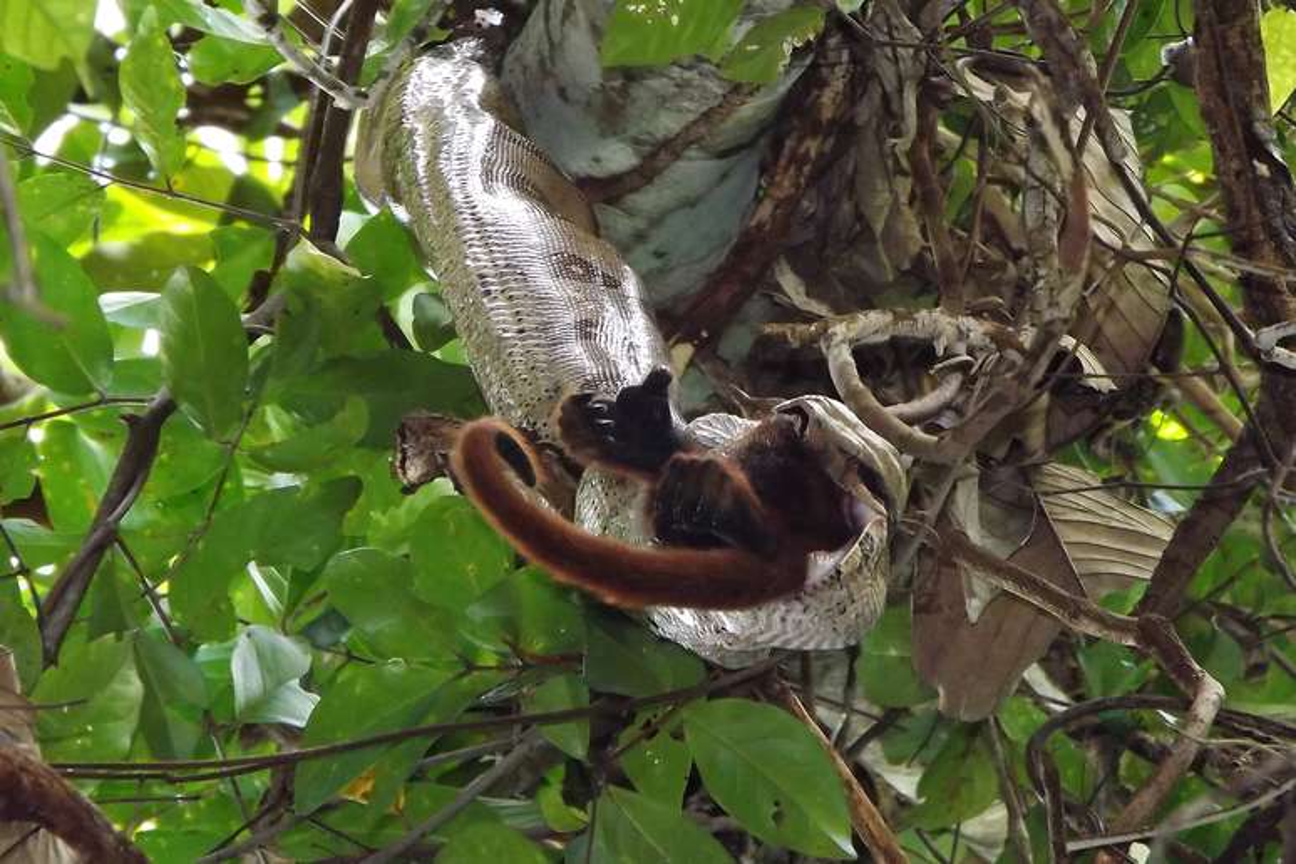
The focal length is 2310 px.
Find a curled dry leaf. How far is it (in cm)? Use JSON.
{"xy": [1007, 622], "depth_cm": 199.7}
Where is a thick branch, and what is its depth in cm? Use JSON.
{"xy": [104, 523], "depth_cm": 199.9}
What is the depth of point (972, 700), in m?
1.998
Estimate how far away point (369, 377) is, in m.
2.042
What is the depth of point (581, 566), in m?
1.429
